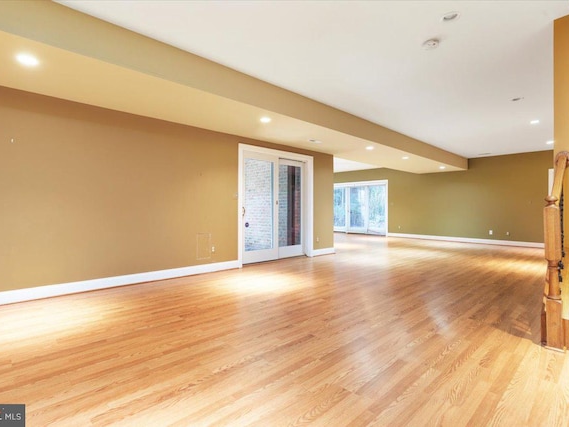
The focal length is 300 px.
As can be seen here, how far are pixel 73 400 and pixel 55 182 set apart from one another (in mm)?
2940

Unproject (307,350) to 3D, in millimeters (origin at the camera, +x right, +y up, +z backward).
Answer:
(174, -1051, -2330)

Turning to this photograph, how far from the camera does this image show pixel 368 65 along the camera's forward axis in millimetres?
3455

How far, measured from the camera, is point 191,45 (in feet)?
9.86

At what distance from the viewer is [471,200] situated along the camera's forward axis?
9810 mm

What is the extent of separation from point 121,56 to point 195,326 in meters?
2.58

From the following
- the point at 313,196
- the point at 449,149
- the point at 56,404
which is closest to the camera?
the point at 56,404

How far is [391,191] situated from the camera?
11710 mm

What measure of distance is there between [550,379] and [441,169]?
9.02 meters

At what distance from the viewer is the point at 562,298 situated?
8.01 ft

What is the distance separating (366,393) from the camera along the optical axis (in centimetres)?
179

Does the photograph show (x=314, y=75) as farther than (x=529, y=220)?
No

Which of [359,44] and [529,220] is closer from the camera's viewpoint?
[359,44]

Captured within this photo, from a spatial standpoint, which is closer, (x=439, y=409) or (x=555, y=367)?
(x=439, y=409)

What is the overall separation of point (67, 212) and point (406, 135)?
647 centimetres

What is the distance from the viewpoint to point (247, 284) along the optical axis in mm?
4416

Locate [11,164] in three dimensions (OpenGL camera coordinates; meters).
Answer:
(-3.11, 0.56, -3.36)

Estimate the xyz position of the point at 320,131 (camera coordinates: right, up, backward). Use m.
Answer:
(0.59, 1.35, -5.02)

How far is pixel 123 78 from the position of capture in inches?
118

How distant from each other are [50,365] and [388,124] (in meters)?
5.97

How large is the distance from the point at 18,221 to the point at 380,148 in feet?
20.0

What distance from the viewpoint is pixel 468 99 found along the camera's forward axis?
15.1 ft

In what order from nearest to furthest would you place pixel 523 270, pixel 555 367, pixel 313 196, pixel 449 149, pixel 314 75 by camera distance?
pixel 555 367
pixel 314 75
pixel 523 270
pixel 313 196
pixel 449 149
